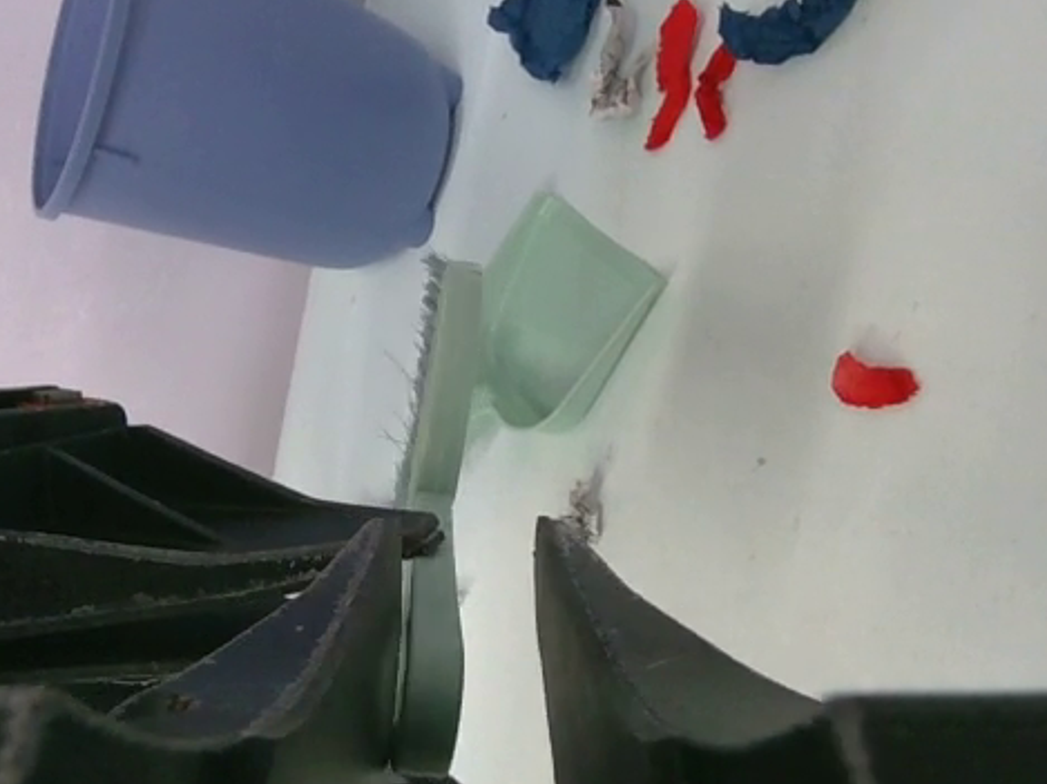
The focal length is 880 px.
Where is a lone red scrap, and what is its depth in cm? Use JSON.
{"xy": [873, 378], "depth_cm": 37.4}
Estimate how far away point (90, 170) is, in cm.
55.5
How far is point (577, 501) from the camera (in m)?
0.52
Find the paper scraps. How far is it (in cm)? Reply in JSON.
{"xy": [675, 72], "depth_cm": 50.1}
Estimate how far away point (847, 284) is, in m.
0.40
